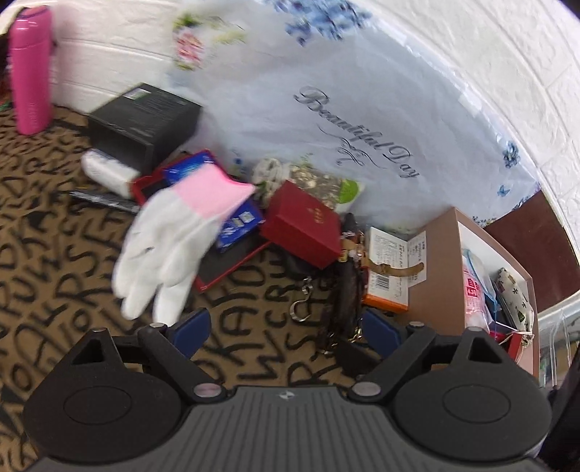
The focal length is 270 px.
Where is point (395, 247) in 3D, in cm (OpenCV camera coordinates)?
(16.0, 0.2, 36.9)

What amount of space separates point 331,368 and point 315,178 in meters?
0.220

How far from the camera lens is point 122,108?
0.226 m

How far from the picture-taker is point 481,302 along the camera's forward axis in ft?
0.938

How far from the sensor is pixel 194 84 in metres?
0.257

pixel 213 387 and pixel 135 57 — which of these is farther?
pixel 135 57

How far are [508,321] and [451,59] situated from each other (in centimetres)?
40.9

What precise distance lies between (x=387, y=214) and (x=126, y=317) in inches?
13.59

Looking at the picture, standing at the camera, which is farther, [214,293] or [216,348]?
[214,293]

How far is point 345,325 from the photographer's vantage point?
0.862 ft

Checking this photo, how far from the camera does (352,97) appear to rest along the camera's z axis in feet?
0.761

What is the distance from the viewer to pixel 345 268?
0.920 feet

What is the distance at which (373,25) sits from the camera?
166mm

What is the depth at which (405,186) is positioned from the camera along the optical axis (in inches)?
12.27

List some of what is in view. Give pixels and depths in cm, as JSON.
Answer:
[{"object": "red box", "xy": [302, 223], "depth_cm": 26.8}, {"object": "pink cuff", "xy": [211, 188], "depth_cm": 25.6}, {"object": "black box", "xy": [144, 119], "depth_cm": 23.0}, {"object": "large white plastic bag", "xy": [326, 109], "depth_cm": 25.1}]

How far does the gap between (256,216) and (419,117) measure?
0.665 feet

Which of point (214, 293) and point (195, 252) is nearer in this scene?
point (195, 252)

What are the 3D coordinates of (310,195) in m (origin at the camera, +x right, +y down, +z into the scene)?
(0.030, -0.059, 0.316)
